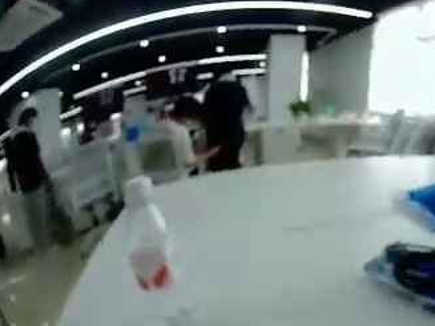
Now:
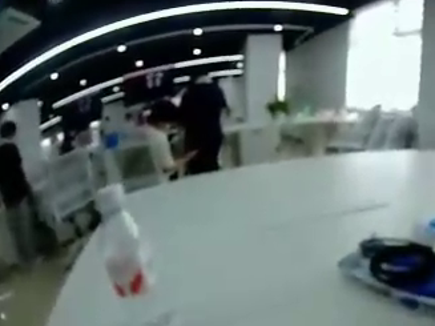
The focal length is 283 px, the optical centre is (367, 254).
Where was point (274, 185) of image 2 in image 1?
[297, 185]
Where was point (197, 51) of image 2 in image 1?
[220, 48]
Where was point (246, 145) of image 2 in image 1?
[268, 144]
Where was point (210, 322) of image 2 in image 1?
[231, 319]
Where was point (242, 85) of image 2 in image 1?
[265, 84]
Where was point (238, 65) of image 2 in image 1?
[261, 64]
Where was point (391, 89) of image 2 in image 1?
[414, 94]
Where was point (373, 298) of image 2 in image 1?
[395, 303]
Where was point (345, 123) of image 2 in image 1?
[367, 126]
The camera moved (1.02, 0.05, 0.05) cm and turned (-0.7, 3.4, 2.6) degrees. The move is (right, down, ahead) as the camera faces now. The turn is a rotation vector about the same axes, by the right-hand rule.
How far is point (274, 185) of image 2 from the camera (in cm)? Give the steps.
In image 1: (297, 185)
Lens distortion: too large to triangulate
Estimated depth ≈ 74.4 cm
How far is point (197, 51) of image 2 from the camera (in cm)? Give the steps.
In image 1: (220, 48)
Lens distortion: too large to triangulate
Estimated depth ≈ 385.7 cm
